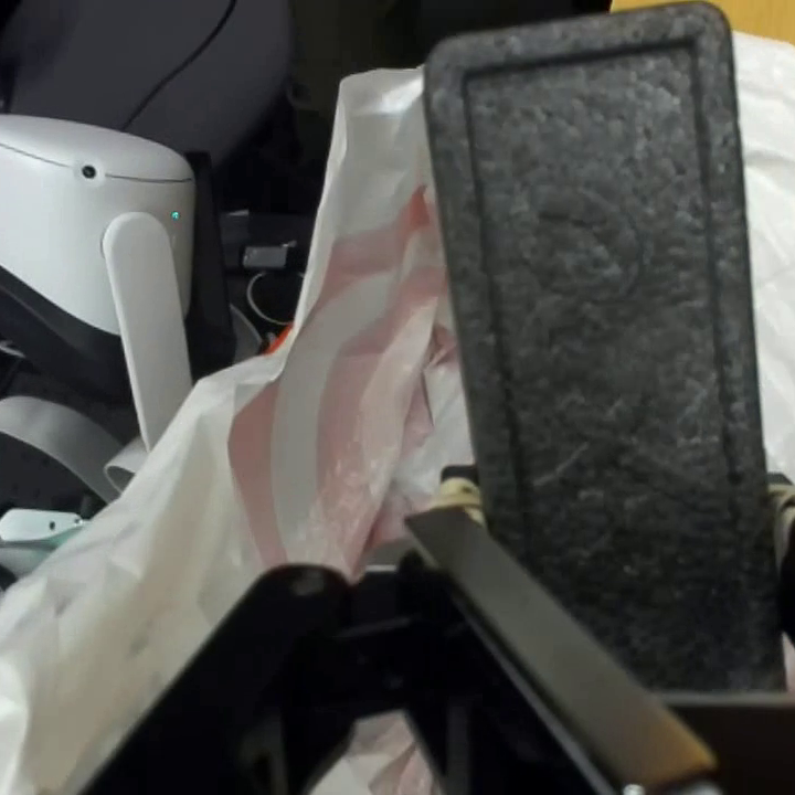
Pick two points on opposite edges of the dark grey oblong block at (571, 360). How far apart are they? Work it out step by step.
Actual span ≈ 5.1 cm
Edges: (463, 370), (755, 344)
Apparent span = sqrt((755 - 463)^2 + (370 - 344)^2) = 293 px
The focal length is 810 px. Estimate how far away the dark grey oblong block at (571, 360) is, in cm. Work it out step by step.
Depth = focal length * actual span / apparent span = 810 * 5.1 / 293 = 14.1 cm
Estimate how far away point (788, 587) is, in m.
0.149
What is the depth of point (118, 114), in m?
0.679
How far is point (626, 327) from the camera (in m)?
0.139
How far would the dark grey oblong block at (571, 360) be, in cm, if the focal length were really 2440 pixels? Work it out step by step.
Depth = focal length * actual span / apparent span = 2440 * 5.1 / 293 = 42.5 cm
